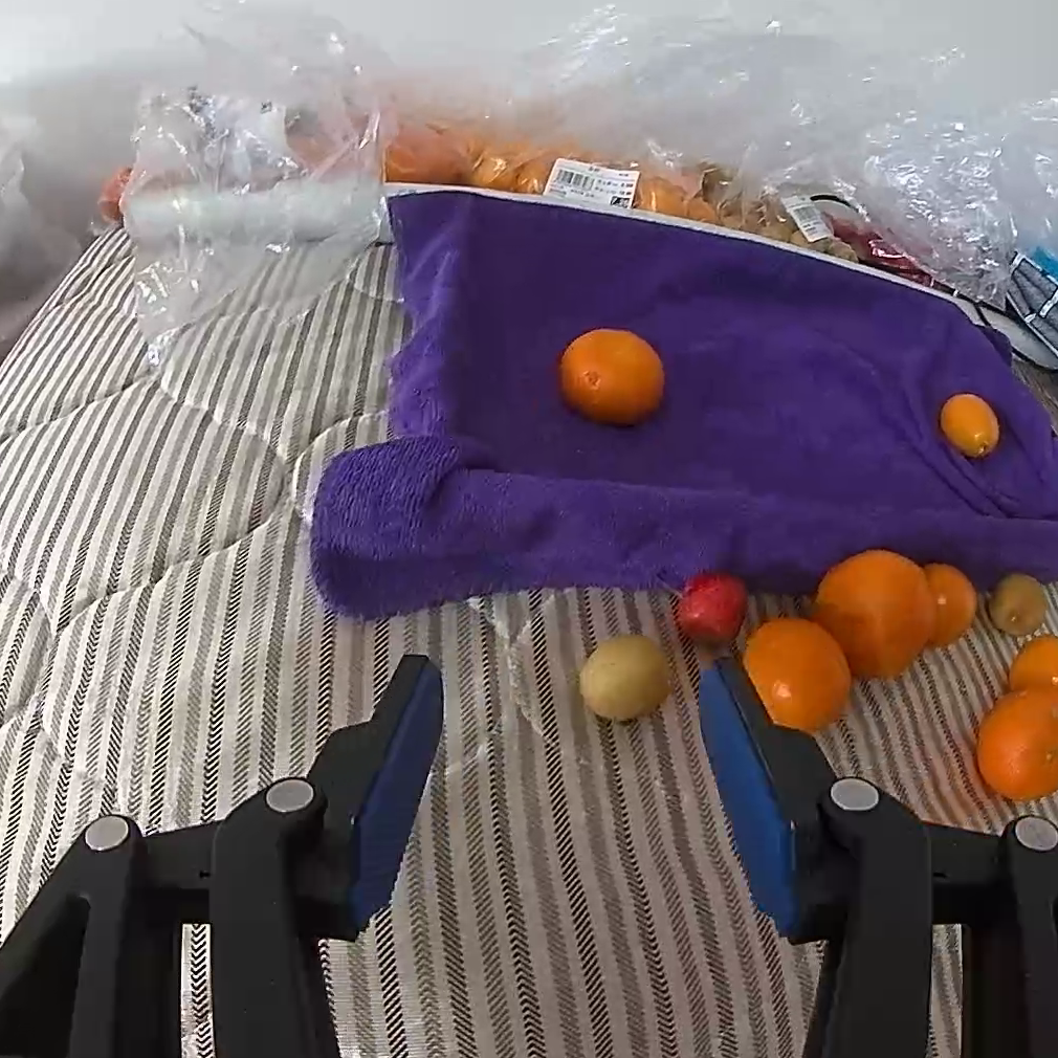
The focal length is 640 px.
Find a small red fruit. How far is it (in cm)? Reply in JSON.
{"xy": [711, 604], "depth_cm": 18.8}
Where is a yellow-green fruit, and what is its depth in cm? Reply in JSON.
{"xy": [626, 676], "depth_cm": 16.7}
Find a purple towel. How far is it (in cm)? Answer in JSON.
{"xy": [717, 432], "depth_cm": 26.4}
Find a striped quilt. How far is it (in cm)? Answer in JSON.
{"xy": [90, 619], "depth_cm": 15.8}
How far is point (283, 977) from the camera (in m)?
0.045
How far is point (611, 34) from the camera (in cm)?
36.3
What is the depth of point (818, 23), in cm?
36.2
